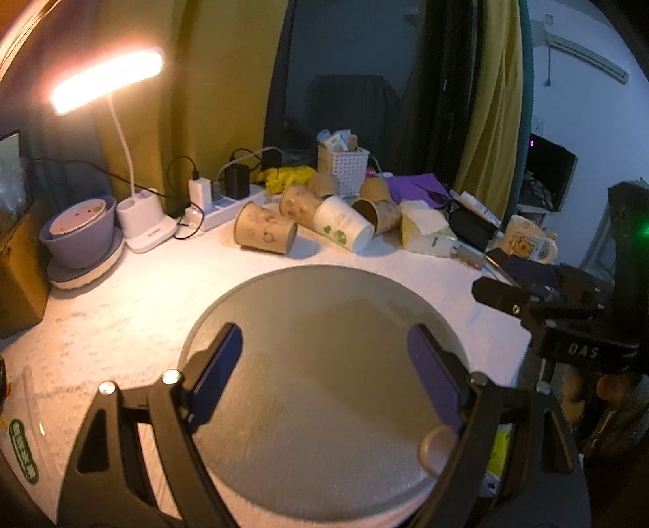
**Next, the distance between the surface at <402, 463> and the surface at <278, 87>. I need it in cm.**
Around 67.9 cm.

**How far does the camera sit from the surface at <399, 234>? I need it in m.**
Its depth is about 0.464 m.

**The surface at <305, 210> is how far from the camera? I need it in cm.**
It's 41.9 cm away.

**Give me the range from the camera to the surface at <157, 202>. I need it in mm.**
About 380 mm from the camera.

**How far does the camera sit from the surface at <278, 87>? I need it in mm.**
Its depth is about 468 mm.

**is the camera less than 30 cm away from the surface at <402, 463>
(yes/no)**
yes

